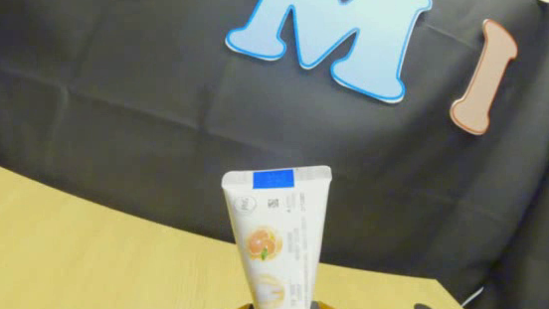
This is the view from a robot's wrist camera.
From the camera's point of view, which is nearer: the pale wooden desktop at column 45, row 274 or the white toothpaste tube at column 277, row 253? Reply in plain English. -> Looks like the white toothpaste tube.
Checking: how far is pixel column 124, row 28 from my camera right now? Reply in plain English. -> The camera is 621 millimeters from pixel column 124, row 28.
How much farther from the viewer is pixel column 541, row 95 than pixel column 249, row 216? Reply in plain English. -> Approximately 640 millimeters.
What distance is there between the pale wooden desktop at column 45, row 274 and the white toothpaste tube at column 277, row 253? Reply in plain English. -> ~423 millimeters
